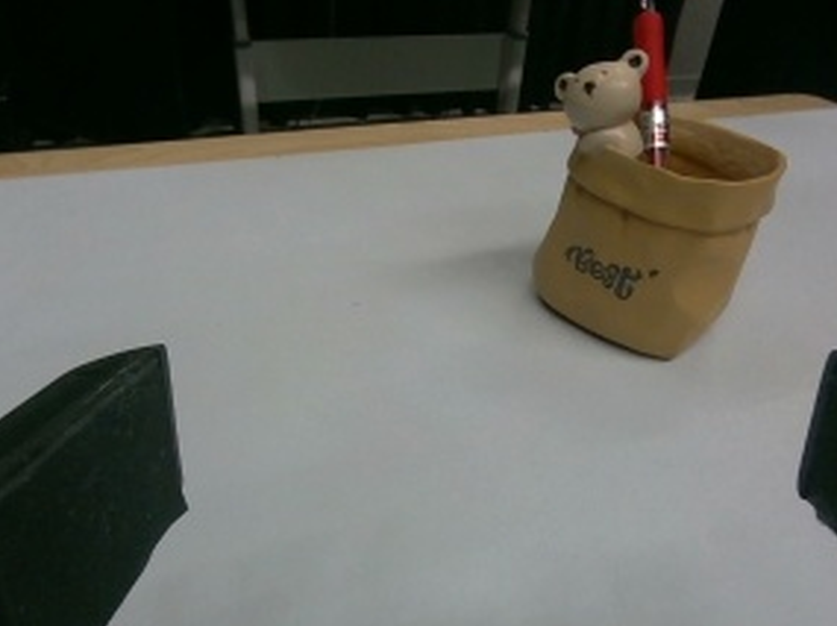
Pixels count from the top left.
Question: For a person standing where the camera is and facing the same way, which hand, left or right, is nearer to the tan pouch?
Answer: right

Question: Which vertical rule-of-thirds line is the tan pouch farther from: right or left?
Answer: left

